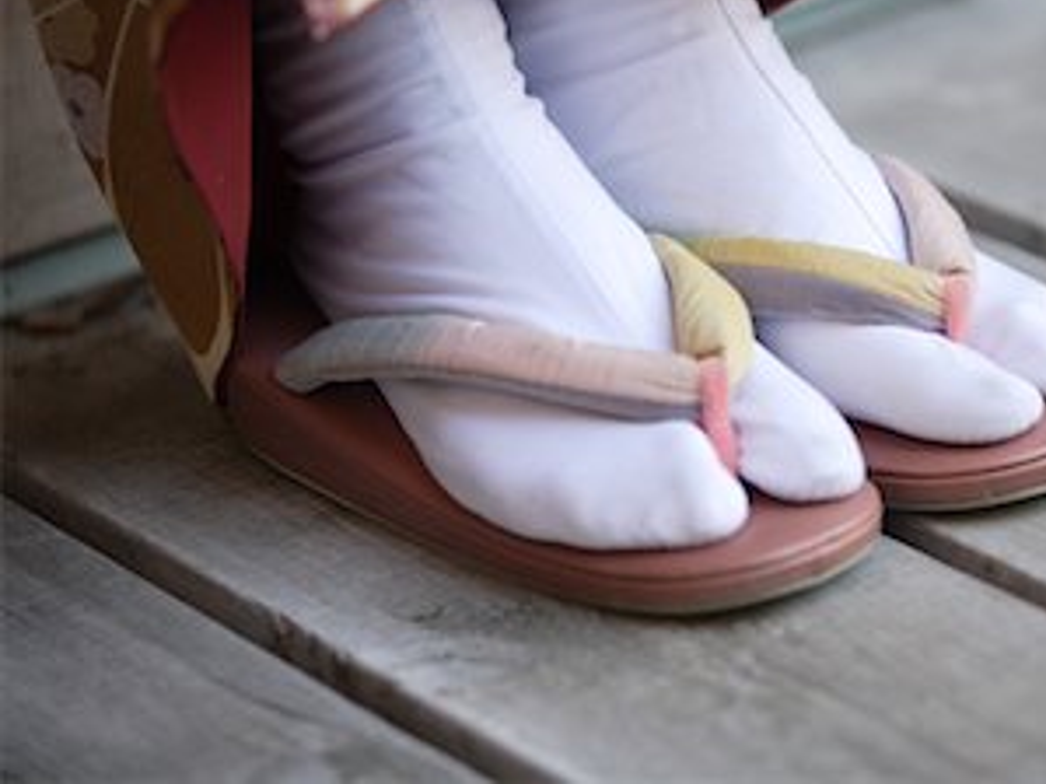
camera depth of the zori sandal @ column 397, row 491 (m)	1.24
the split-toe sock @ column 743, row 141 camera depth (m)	1.28
